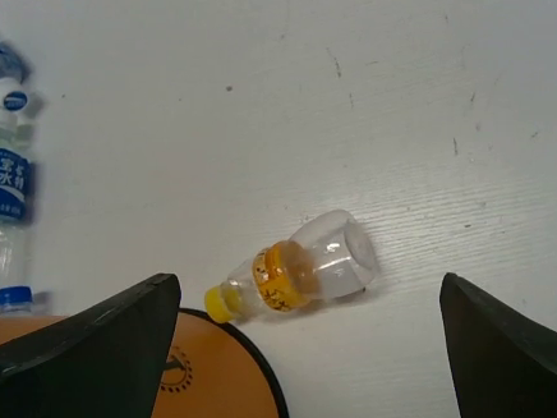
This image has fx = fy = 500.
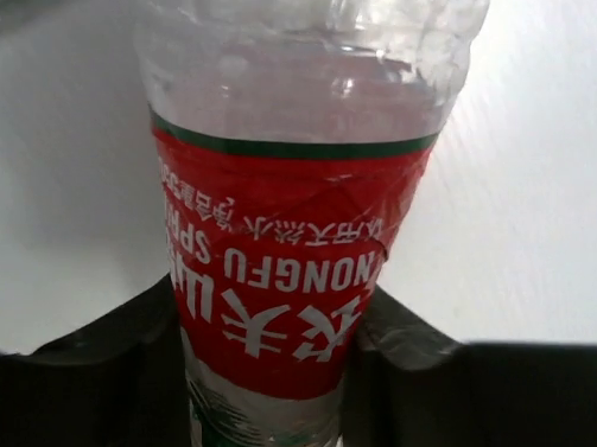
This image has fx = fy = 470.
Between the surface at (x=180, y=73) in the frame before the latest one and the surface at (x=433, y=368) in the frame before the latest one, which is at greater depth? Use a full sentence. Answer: From the camera's viewpoint, the farther of the surface at (x=180, y=73) in the frame before the latest one and the surface at (x=433, y=368) in the frame before the latest one is the surface at (x=180, y=73) in the frame before the latest one.
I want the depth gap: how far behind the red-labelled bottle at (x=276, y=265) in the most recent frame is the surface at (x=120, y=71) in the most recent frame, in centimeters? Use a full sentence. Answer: With the red-labelled bottle at (x=276, y=265) in the most recent frame set to zero depth, the surface at (x=120, y=71) in the most recent frame sits at 4.9cm.
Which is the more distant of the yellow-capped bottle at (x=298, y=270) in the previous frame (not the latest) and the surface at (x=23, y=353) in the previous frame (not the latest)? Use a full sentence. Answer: Seen from the camera, of the yellow-capped bottle at (x=298, y=270) in the previous frame (not the latest) and the surface at (x=23, y=353) in the previous frame (not the latest) the further one is the yellow-capped bottle at (x=298, y=270) in the previous frame (not the latest).
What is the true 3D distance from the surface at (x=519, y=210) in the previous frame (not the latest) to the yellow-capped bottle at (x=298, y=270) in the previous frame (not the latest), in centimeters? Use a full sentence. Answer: The 3D distance between the surface at (x=519, y=210) in the previous frame (not the latest) and the yellow-capped bottle at (x=298, y=270) in the previous frame (not the latest) comes to 18.4cm.
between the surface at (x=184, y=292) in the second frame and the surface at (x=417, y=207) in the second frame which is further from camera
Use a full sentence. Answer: From the camera's viewpoint, the farther of the surface at (x=184, y=292) in the second frame and the surface at (x=417, y=207) in the second frame is the surface at (x=417, y=207) in the second frame.
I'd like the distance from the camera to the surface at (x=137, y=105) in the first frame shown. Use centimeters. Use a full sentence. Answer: Seen from the camera, the surface at (x=137, y=105) in the first frame shown lies at a depth of 54.9cm.
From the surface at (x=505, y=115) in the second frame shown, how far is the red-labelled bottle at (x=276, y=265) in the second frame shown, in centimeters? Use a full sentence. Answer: In the real scene, the surface at (x=505, y=115) in the second frame shown and the red-labelled bottle at (x=276, y=265) in the second frame shown are separated by 10.5cm, point to point.
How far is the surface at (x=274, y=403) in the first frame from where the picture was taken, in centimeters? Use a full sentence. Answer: The camera sees the surface at (x=274, y=403) in the first frame at a depth of 41.8cm.
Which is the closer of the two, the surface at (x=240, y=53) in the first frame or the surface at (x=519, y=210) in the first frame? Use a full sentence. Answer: Of the surface at (x=240, y=53) in the first frame and the surface at (x=519, y=210) in the first frame, nearest the camera position is the surface at (x=519, y=210) in the first frame.
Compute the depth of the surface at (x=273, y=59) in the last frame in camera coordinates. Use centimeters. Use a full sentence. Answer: The camera sees the surface at (x=273, y=59) in the last frame at a depth of 6.9cm.
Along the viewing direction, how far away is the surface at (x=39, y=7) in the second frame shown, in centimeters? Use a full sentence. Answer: The range from the camera to the surface at (x=39, y=7) in the second frame shown is 11.7cm.
